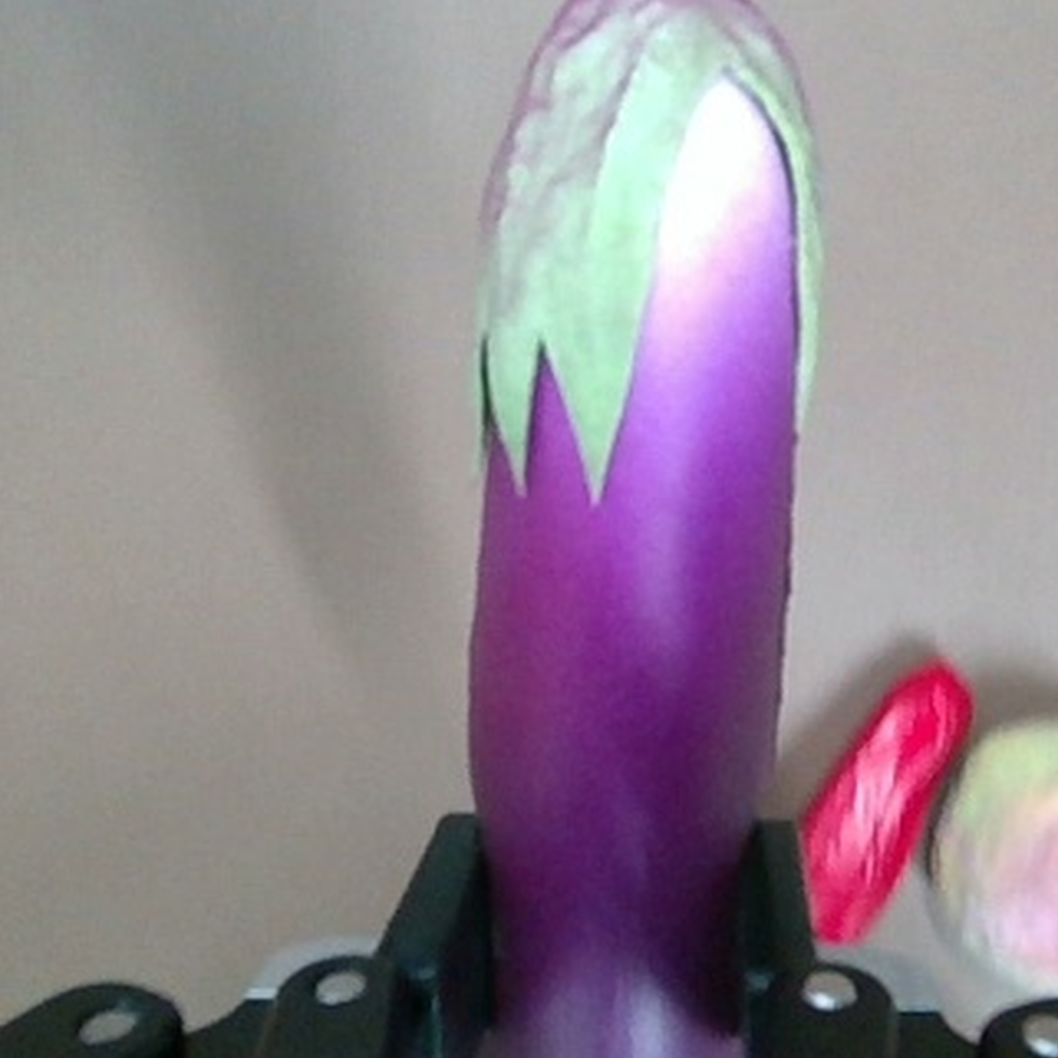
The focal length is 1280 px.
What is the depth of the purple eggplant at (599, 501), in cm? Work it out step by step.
Physical size ≈ 3.0 cm
Endpoints: (486, 496), (789, 510)
Size in pixels = √((789 - 486)² + (510 - 496)²) = 303 px
Depth = focal length · physical size / size in pixels = 1280 · 3.0 / 303 = 12.7 cm
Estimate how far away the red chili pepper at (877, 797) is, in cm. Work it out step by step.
Physical size ≈ 3.3 cm
Endpoints: (830, 772), (923, 822)
Size in pixels = √((923 - 830)² + (822 - 772)²) = 106 px
Depth = focal length · physical size / size in pixels = 1280 · 3.3 / 106 = 39.8 cm
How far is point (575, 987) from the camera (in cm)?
13.3
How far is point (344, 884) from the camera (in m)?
0.398
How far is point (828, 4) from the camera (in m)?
0.380
